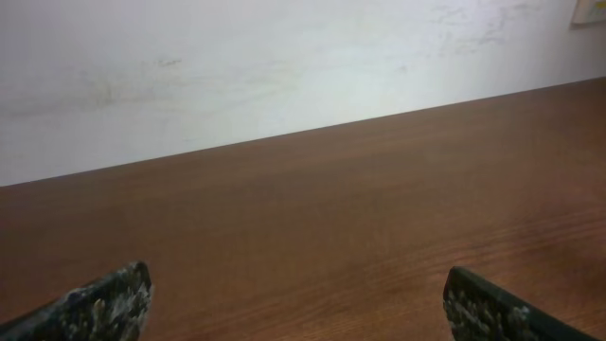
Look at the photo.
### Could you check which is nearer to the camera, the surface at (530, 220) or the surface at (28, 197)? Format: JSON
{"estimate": "surface at (530, 220)"}

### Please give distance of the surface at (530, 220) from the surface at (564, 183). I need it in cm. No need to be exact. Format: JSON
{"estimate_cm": 11}

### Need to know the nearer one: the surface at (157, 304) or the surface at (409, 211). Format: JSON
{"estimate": "surface at (157, 304)"}

